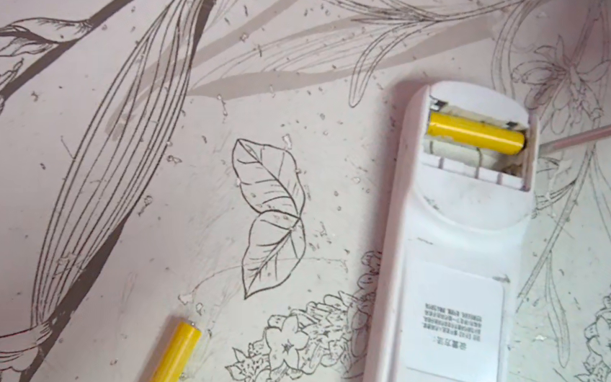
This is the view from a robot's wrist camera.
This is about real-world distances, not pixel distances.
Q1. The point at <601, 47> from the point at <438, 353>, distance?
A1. 6.8in

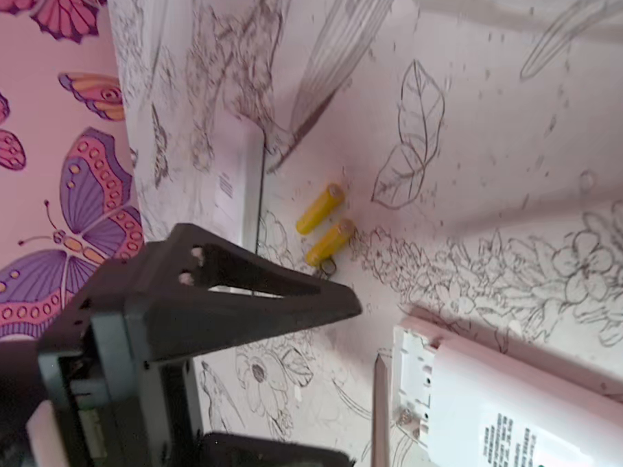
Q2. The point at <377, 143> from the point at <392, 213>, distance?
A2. 1.3in

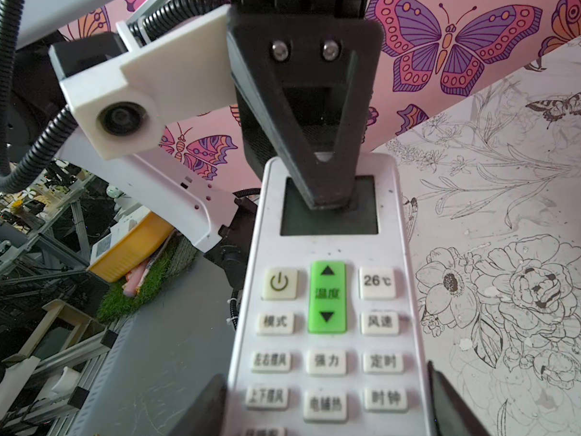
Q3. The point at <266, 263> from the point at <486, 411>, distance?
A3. 10.3in

